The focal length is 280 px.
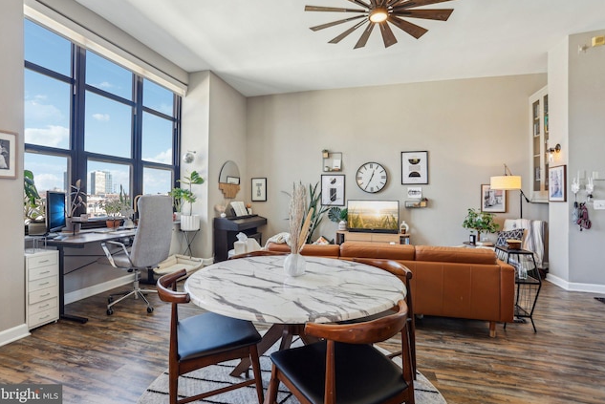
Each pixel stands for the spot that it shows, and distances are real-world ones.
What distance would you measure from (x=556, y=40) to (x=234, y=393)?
545 cm

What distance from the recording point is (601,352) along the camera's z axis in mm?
2127

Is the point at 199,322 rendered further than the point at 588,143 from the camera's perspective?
No

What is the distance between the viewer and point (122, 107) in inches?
150

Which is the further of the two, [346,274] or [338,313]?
[346,274]

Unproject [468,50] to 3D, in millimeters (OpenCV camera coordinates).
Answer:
(2359, -2156, 3966)

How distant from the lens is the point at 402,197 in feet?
17.1

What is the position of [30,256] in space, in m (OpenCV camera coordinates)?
(-2.35, 0.47, 2.40)

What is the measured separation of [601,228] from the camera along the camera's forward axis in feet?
11.6

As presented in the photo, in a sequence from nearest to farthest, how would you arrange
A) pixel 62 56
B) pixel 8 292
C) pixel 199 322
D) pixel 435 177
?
pixel 199 322
pixel 8 292
pixel 62 56
pixel 435 177

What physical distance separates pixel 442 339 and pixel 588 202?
9.82ft

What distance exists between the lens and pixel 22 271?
2343 mm

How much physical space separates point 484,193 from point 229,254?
4444 millimetres

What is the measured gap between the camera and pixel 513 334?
7.86 feet

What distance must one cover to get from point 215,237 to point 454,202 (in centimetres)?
425

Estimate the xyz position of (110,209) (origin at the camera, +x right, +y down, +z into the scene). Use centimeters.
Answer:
(-239, 10, 346)

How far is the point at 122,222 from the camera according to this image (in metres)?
3.62

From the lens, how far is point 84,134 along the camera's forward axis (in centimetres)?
327

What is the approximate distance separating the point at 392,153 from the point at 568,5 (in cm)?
282

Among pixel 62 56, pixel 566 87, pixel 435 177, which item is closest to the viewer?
pixel 62 56

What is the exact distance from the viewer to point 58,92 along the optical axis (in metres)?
3.03

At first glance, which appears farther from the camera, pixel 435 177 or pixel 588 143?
pixel 435 177

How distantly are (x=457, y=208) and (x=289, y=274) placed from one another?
175 inches
